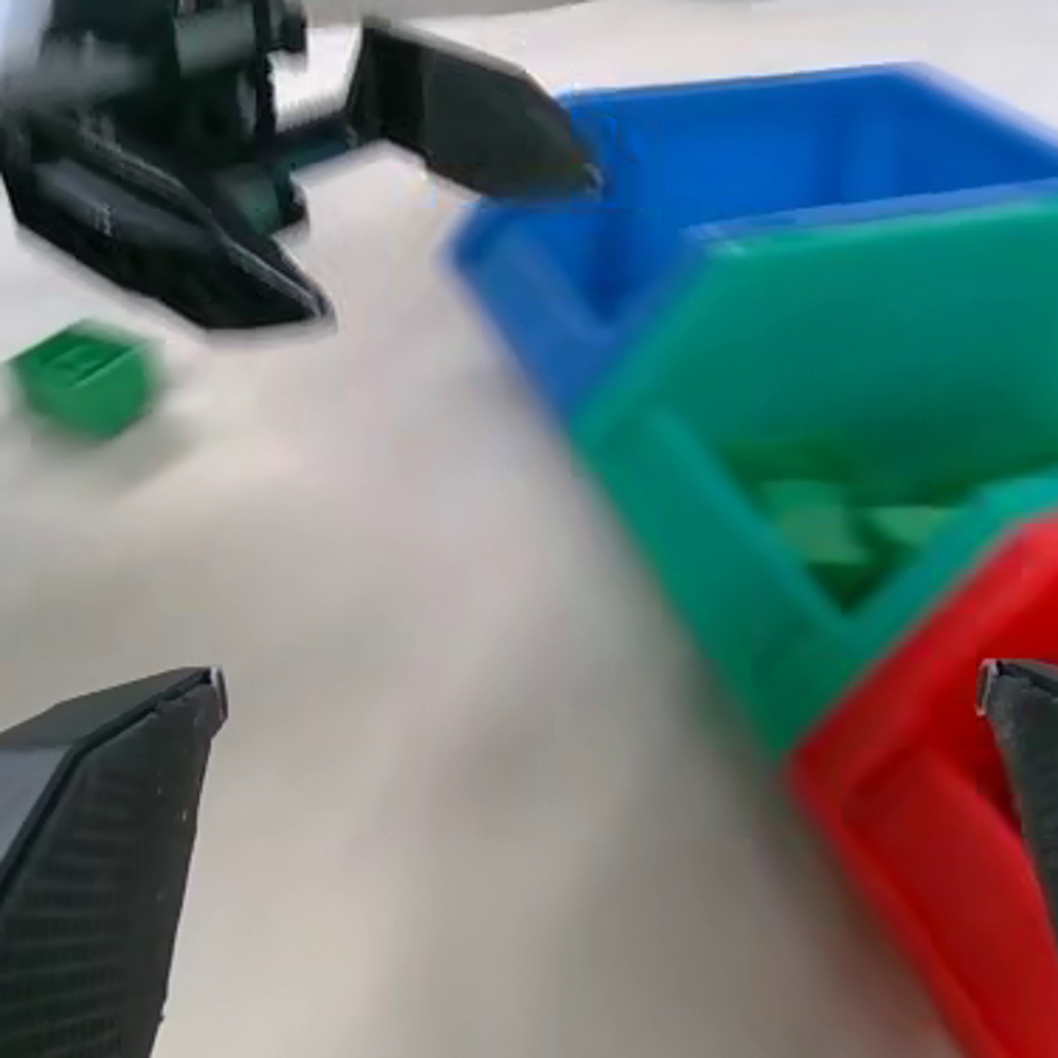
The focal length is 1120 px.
Input: Not the length, the width: how wide is the green block?
Options: 1.7 inches | 3.2 inches
Output: 1.7 inches
Input: please estimate depth for the green block
Options: 13.5 inches | 74.8 inches | 42.3 inches | 23.9 inches
Output: 13.5 inches
